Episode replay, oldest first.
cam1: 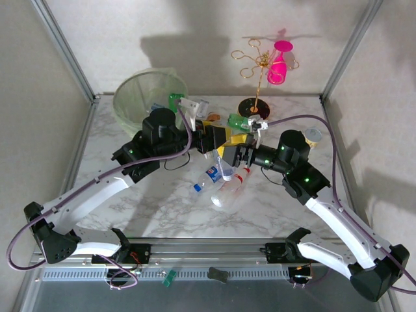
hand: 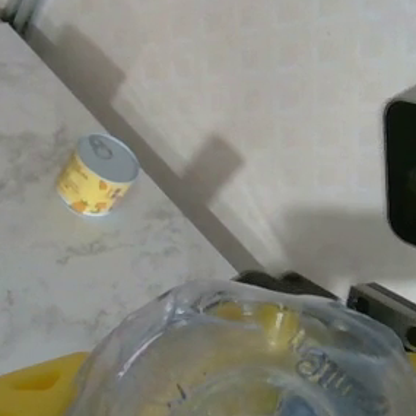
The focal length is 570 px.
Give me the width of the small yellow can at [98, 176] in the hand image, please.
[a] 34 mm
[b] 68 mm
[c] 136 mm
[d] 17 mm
b
